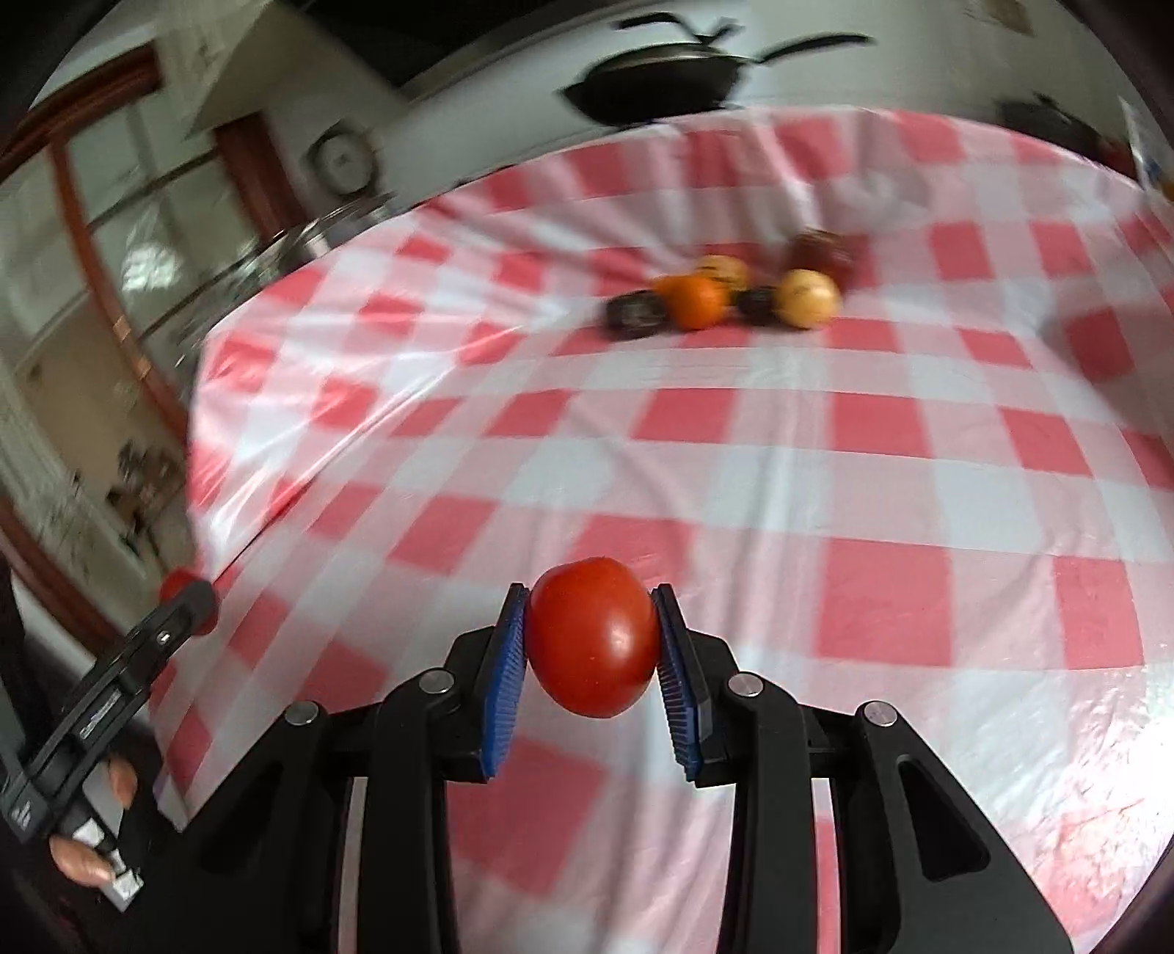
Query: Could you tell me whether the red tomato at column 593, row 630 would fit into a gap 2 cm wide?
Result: no
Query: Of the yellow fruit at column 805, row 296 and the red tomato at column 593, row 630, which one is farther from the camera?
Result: the yellow fruit
